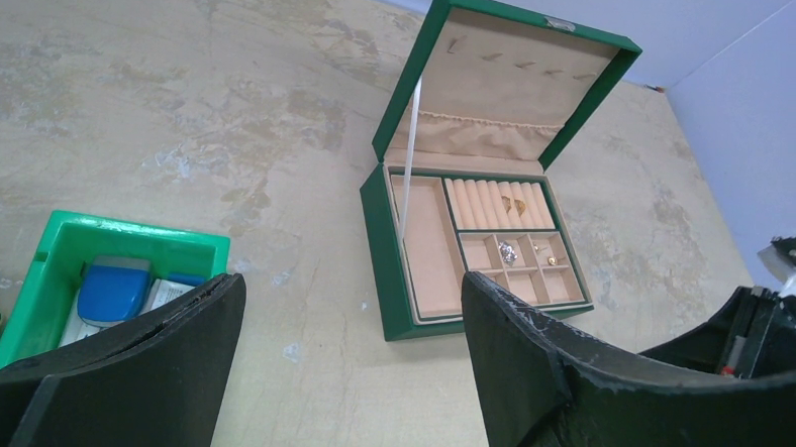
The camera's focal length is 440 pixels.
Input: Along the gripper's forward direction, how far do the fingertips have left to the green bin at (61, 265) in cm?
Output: roughly 9.1 cm
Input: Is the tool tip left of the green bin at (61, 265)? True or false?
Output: false
